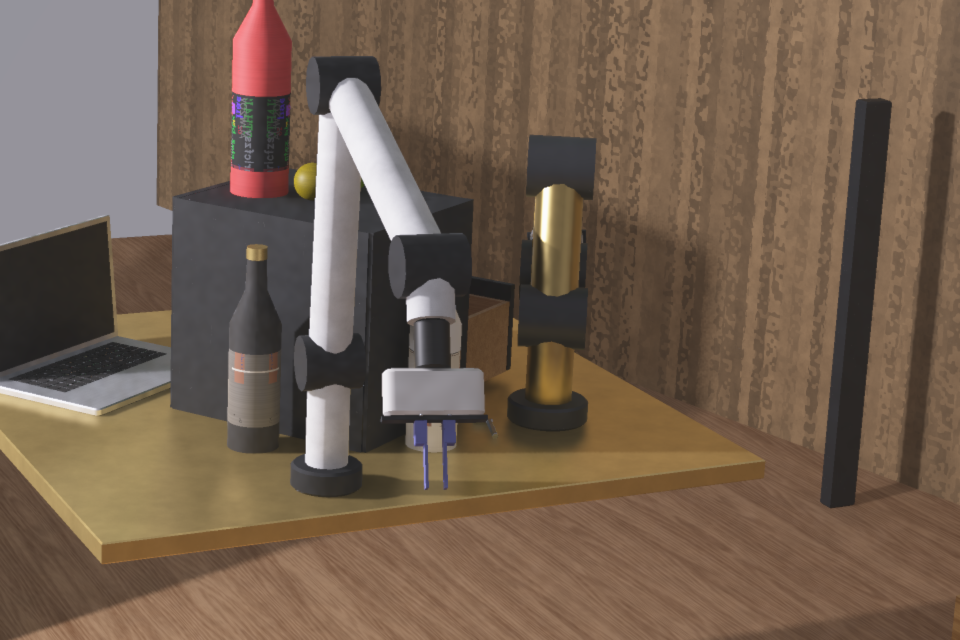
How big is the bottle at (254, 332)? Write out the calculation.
Physical size ~ 30.7 cm
Opposite edges: (252, 453), (257, 244)
Size in the image = sqrt((257 - 252)**2 + (453 - 244)**2) = 209 px
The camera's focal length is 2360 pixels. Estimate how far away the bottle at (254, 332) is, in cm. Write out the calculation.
Depth = focal length * physical size / size in the image = 2360 * 30.7 / 209 = 346.7 cm
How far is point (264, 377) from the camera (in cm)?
340.9
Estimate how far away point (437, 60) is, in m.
7.341
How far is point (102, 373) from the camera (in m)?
3.741
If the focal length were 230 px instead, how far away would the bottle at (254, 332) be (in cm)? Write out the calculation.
Depth = focal length * physical size / size in the image = 230 * 30.7 / 209 = 33.8 cm
